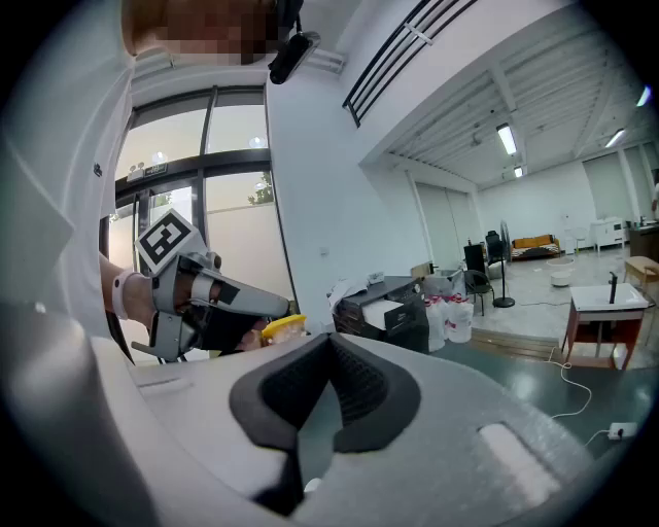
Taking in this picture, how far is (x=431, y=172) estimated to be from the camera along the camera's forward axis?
2764 mm

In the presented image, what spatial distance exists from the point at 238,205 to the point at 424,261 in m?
2.906

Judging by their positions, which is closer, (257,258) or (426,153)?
(257,258)

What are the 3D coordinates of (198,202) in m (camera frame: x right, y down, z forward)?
(-1.583, -0.667, 1.478)

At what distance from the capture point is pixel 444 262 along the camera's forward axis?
295.6cm

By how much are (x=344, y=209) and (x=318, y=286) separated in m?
0.984

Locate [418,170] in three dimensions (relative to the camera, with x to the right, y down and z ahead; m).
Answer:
(1.719, -1.706, 2.563)

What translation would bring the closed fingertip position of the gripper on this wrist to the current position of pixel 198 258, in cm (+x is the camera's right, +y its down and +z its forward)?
(-14.3, -5.2, 4.0)

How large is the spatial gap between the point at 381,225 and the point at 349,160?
41.19 inches

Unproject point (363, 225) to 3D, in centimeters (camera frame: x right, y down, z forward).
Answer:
(43.6, -41.4, 196.7)

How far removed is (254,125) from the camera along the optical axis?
1.752 metres

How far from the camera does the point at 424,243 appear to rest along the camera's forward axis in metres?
2.435

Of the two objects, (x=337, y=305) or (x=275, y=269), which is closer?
(x=337, y=305)

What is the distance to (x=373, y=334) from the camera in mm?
846

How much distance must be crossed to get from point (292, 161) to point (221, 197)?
0.992 m

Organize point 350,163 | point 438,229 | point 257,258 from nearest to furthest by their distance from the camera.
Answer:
point 257,258
point 350,163
point 438,229

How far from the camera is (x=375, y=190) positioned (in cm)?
210.6

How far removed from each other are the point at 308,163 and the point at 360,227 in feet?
3.455

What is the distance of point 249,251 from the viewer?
1728mm

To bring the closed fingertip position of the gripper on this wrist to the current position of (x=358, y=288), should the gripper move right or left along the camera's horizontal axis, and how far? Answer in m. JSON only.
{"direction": "right", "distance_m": 0.206}

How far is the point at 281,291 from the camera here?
182.1 centimetres

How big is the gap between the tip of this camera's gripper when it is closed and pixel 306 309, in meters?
1.590

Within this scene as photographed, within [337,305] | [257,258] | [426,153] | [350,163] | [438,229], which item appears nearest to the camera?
[337,305]

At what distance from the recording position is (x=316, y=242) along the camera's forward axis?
170.6 cm

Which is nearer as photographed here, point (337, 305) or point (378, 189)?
point (337, 305)

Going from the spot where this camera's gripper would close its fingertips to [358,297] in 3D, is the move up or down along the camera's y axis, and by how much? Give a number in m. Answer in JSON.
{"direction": "down", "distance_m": 0.204}

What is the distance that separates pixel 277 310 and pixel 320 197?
178.7cm
